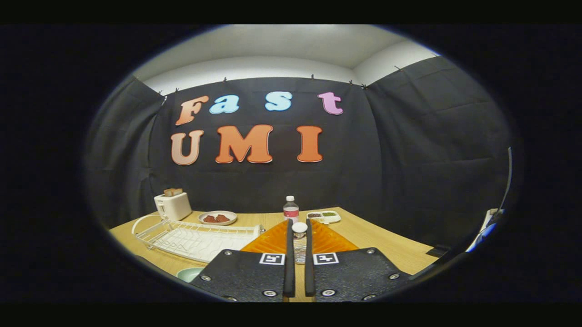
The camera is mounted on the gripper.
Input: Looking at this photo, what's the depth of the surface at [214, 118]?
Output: 31.2 in.
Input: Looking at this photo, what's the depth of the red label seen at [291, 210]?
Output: 20.8 in.
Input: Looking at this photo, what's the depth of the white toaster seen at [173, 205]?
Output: 19.2 in.
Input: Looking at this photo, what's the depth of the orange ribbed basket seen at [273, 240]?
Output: 3.8 in.
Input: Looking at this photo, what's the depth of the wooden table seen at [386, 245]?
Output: 13.5 in.
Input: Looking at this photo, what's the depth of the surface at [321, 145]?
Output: 34.3 in.
